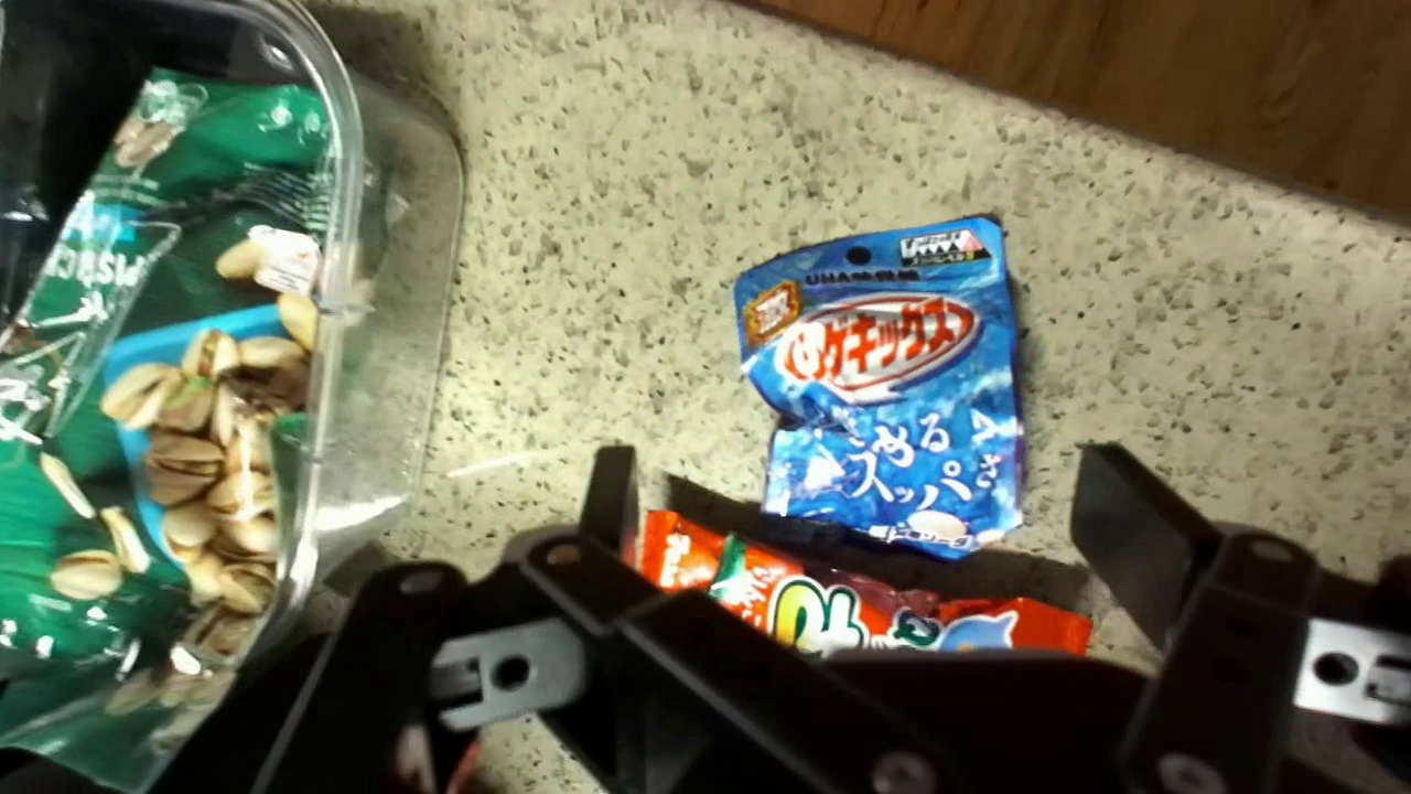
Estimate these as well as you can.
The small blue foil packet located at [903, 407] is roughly 7.0 centimeters across.
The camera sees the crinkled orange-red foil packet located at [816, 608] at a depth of 25.2 centimeters.
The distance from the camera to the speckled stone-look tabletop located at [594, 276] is 27.6 centimeters.
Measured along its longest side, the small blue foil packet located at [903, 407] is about 10.0 centimeters.
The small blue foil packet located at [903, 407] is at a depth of 23.3 centimeters.
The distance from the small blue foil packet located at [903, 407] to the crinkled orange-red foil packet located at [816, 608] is 6.9 centimeters.
